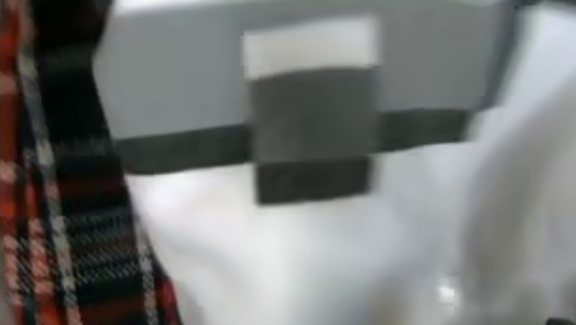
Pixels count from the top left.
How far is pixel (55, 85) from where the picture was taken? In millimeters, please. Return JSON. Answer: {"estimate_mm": 151}
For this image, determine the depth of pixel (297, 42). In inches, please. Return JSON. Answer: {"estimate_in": 3.5}
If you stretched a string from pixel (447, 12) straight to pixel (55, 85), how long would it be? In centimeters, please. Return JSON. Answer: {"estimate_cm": 10.1}
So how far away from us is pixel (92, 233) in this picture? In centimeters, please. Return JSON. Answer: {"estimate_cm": 17.5}
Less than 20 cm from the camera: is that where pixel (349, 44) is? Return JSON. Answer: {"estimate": true}
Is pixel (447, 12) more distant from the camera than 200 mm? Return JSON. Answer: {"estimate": false}
